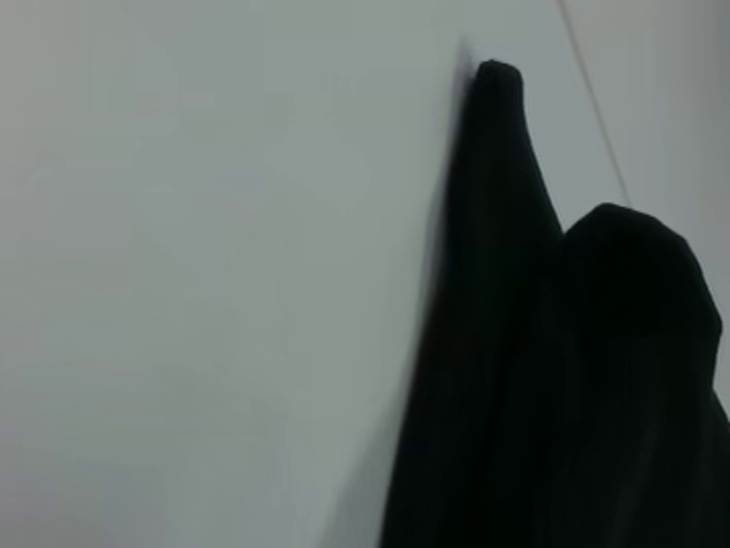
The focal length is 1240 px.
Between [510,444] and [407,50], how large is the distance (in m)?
0.09

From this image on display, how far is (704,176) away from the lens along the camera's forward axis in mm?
624

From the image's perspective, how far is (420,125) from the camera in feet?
0.96

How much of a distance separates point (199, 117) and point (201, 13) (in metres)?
0.02

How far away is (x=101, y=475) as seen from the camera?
0.16 m

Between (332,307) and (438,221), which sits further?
(438,221)

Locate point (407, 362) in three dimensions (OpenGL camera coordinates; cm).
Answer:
(0.9, -1.9, -26.4)

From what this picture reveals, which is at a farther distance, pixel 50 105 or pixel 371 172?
pixel 371 172

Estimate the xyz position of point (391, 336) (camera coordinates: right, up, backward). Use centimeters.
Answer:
(0.6, -1.3, -25.9)

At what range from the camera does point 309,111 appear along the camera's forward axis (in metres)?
0.24

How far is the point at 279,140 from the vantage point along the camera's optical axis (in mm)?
227

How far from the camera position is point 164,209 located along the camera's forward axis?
0.615 ft

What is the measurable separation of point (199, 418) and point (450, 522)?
0.09 meters

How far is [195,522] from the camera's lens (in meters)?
0.18

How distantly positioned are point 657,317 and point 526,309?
31mm

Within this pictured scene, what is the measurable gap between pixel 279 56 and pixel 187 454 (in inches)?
3.35

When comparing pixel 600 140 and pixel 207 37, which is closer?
pixel 207 37

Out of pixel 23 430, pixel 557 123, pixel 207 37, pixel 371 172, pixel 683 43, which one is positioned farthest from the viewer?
pixel 683 43

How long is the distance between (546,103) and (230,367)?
0.732ft

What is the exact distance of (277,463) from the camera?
20.6 centimetres

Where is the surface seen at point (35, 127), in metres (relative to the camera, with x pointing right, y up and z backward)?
(-0.043, 0.019, -0.163)

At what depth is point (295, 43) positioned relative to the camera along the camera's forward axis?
0.24 m

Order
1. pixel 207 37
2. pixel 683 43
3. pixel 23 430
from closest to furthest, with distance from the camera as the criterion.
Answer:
1. pixel 23 430
2. pixel 207 37
3. pixel 683 43
